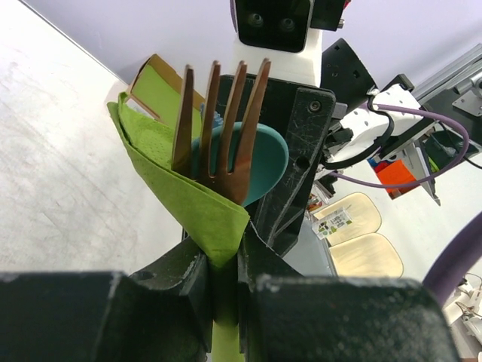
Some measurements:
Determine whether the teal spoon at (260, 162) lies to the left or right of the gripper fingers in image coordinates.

Right

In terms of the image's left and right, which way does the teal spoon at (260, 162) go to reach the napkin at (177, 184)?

Left

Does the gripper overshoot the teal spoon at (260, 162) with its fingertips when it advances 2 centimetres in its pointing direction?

Yes

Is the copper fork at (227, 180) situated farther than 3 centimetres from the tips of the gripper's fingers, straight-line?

Yes

